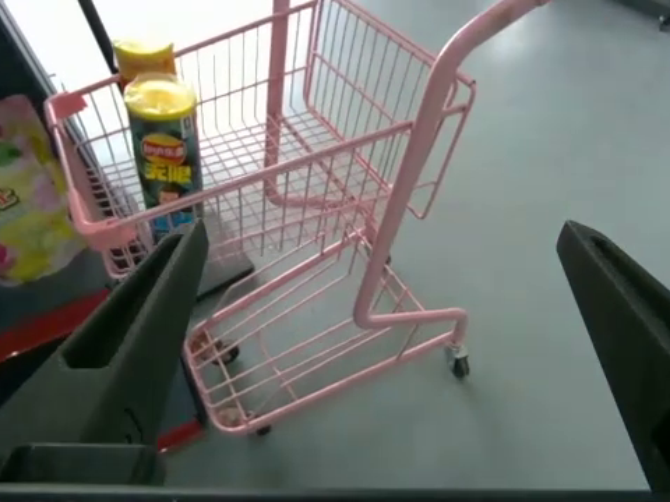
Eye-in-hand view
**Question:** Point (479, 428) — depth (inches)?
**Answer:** 40.9 in

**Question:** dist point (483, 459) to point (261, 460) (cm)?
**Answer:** 49.0 cm

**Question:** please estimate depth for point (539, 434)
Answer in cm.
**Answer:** 102.6 cm

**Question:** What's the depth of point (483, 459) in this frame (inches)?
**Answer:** 39.2 in

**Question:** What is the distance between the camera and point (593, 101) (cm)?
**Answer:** 185.6 cm

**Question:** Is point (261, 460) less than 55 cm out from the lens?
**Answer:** no

